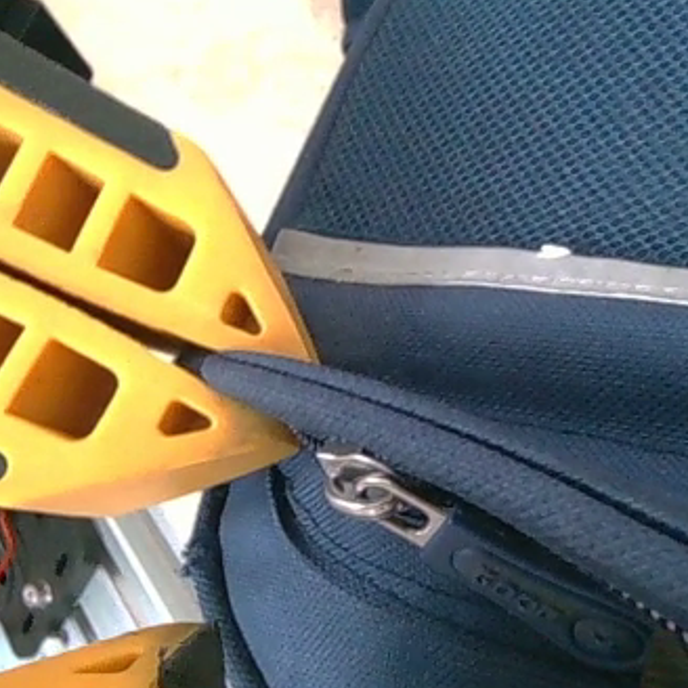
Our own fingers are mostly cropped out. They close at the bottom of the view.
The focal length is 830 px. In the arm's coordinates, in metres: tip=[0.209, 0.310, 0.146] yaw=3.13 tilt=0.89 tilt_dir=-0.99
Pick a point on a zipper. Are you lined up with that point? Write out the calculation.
Zipper: pixel (546, 592)
Going straight down, the gripper lands at: (496, 649)
Gap right in the image ≈ 0.011 m
Gap up in the image ≈ 0.008 m
Image right, in the arm's axes = (cos(yaw), sin(yaw)) = (cos(3.13), sin(3.13)) = (-1.000, 0.012)
Image up, in the arm's axes = (-sin(yaw), cos(yaw)) = (-0.012, -1.000)
Move = gap right × image right + gap up × image up = 0.011 × (-1.000, 0.012) + 0.008 × (-0.012, -1.000) = (-0.011, -0.008) m
New position = tip + move = (0.209, 0.310) + (-0.011, -0.008) = (0.198, 0.302) m
Distance to move = √((-0.011)² + (-0.008)²) = 0.014 m
Lined up (within 0.02 m)? 0.014 < 0.02, so yes
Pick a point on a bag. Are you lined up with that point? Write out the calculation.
Bag: pixel (686, 235)
Going straight down, the gripper lands at: (496, 649)
Gap right in the image ≈ 0.026 m
Gap up in the image ≈ 0.053 m
Image right, in the arm's axes = (cos(yaw), sin(yaw)) = (cos(3.13), sin(3.13)) = (-1.000, 0.012)
Image up, in the arm's axes = (-sin(yaw), cos(yaw)) = (-0.012, -1.000)
Move = gap right × image right + gap up × image up = 0.026 × (-1.000, 0.012) + 0.053 × (-0.012, -1.000) = (-0.027, -0.053) m
New position = tip + move = (0.209, 0.310) + (-0.027, -0.053) = (0.182, 0.257) m
Distance to move = √((-0.027)² + (-0.053)²) = 0.059 m
Lined up (within 0.02 m)? 0.059 ≥ 0.02, so no
